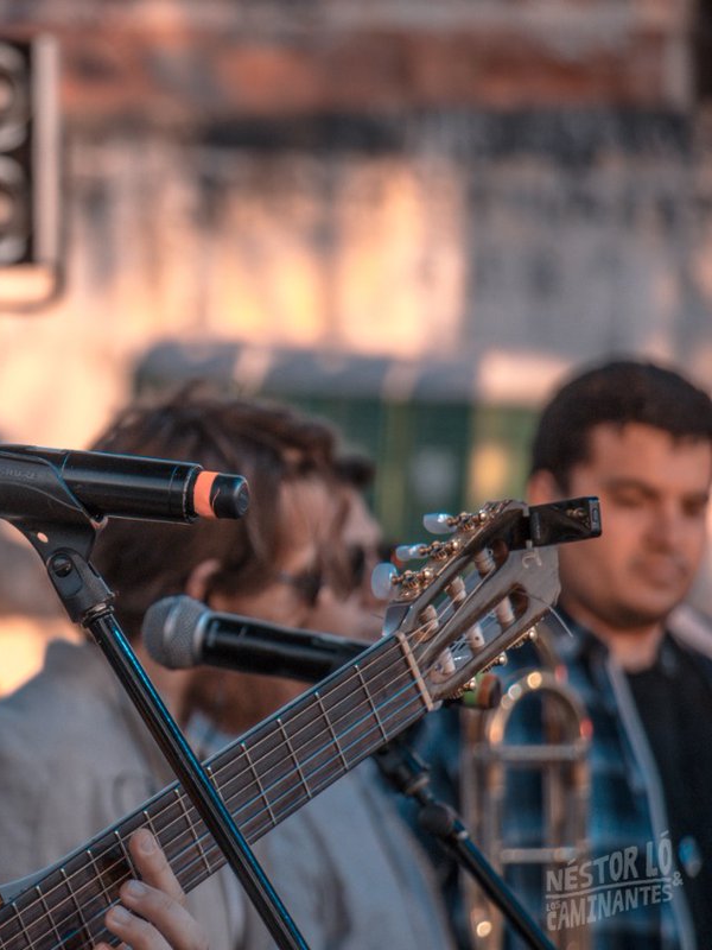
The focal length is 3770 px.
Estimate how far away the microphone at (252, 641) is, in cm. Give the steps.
Edges: (144, 616), (340, 667)
Real span parallel to the image plane ≈ 28.5 cm
Span in the image = √((340 − 144)² + (667 − 616)²) = 203 px
Depth = focal length × real span ÷ span in the image = 3770 × 28.5 ÷ 203 = 529.3 cm
